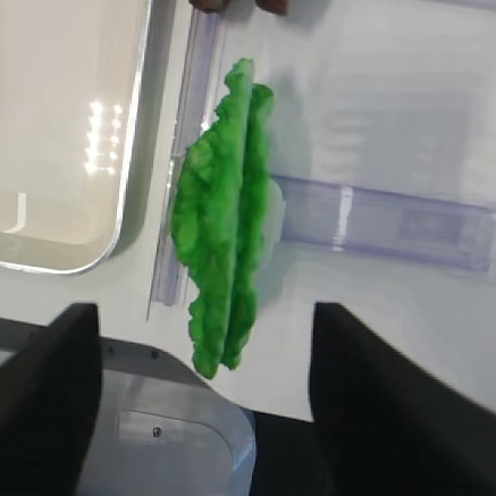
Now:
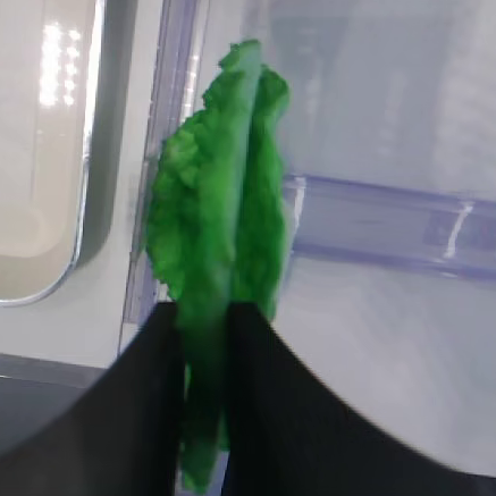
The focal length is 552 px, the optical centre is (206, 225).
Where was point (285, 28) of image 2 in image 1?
[280, 66]
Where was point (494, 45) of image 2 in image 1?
[444, 77]
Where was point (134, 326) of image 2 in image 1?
[160, 303]
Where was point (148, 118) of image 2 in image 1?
[175, 134]
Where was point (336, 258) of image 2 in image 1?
[326, 248]
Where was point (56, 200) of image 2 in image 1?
[102, 198]
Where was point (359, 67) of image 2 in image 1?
[338, 94]
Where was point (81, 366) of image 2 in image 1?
[116, 341]
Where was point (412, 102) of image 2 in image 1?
[382, 121]
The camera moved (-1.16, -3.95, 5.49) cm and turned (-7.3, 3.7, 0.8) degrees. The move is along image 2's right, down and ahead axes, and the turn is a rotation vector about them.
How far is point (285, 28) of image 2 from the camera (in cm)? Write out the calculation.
Same point in image 1: (280, 66)
Lens distortion: small
Without the rotation = (280, 66) rotated by (7.3, -3.7, -0.8) degrees = (244, -13)
Shift in x = 244 - 285 = -41 px
Pixels from centre = 244 - 206 = 38 px
Depth = (focal length * move right - pixels from centre * move ahead) / shift = (552 * (-1.16) - 38 * 5.49) / (-41) = (-640.32 - 208.62) / (-41) = -848.94 / (-41) = 20.7 cm
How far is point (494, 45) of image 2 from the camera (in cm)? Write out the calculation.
Same point in image 1: (444, 77)
Lens distortion: small
Without the rotation = (444, 77) rotated by (7.3, -3.7, -0.8) degrees = (409, 0)
Shift in x = 409 - 494 = -85 px
Pixels from centre = 409 - 206 = 203 px
Depth = (focal length * move right - pixels from centre * move ahead) / shift = (552 * (-1.16) - 203 * 5.49) / (-85) = (-640.32 - 1114.47) / (-85) = -1754.79 / (-85) = 20.6 cm
